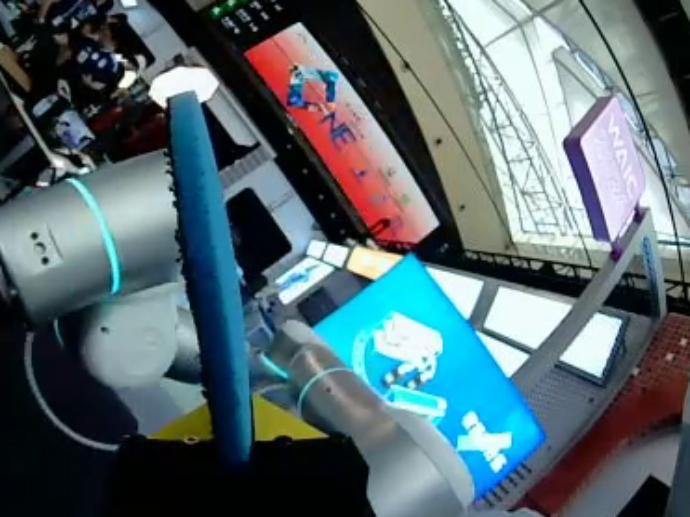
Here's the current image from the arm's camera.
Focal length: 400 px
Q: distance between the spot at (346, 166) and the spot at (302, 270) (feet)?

6.5 ft

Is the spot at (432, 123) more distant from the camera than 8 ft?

yes

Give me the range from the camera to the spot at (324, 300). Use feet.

21.9 ft

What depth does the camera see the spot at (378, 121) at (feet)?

22.2 ft

